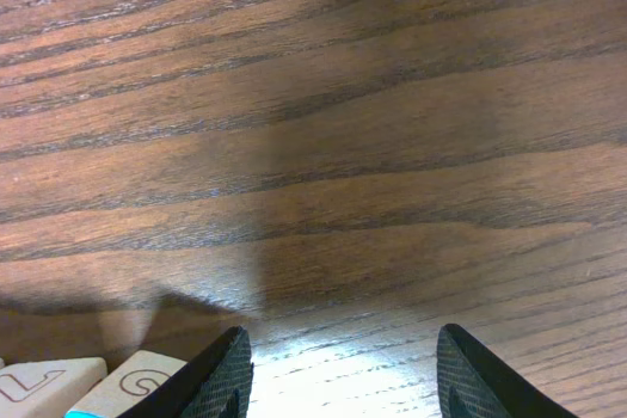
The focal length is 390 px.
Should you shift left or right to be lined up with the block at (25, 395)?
left

